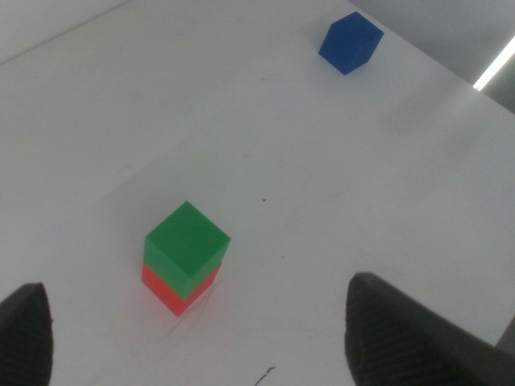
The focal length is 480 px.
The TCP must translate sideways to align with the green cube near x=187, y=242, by 0.3 cm to the left.
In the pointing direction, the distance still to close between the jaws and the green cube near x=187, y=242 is 23.4 cm.
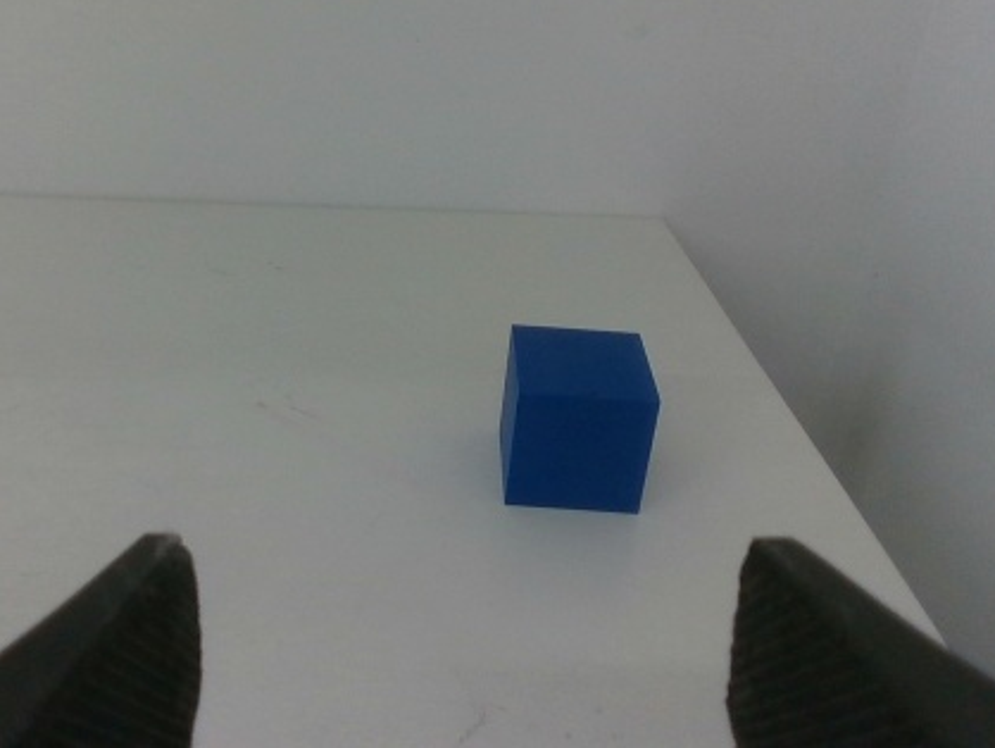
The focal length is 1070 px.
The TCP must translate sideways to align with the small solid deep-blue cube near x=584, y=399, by 5.1 cm to the right.
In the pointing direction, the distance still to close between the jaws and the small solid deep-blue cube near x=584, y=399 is 23.7 cm.
